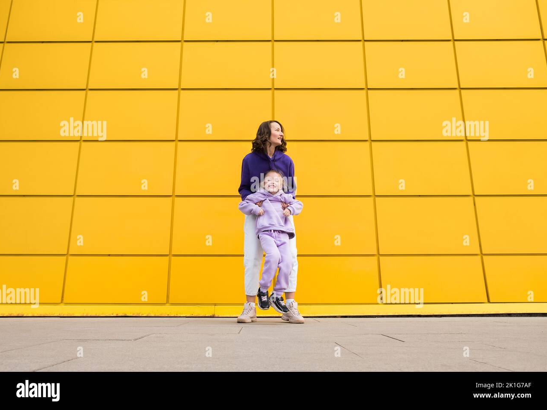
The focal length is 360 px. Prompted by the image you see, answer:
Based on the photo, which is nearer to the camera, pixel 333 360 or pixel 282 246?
pixel 333 360

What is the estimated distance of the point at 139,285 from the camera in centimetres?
318

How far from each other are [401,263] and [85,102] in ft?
11.0

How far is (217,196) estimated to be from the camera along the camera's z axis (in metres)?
3.34

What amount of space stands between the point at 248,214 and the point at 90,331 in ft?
3.76

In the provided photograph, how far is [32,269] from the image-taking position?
3.20 metres

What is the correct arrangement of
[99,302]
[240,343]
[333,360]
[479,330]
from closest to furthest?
[333,360] → [240,343] → [479,330] → [99,302]

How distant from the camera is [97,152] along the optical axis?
3.40 m

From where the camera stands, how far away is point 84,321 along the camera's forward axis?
8.74 feet

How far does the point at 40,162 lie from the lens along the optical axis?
11.1ft

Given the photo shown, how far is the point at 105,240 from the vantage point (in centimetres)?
325

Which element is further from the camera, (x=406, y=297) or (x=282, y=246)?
(x=406, y=297)

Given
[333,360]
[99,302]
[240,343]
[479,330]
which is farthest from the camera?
[99,302]

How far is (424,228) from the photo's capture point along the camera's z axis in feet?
10.8

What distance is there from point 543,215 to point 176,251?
3.38 metres

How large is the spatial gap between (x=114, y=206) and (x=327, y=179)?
78.0 inches

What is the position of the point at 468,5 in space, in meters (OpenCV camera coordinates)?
(2.03, -2.08, 3.76)

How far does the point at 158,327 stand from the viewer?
7.42ft

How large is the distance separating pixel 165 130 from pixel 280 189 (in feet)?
5.13

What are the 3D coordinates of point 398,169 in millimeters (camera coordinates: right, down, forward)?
(1180, -337, 3398)

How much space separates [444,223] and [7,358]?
3.25 m

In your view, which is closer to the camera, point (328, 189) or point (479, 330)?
point (479, 330)
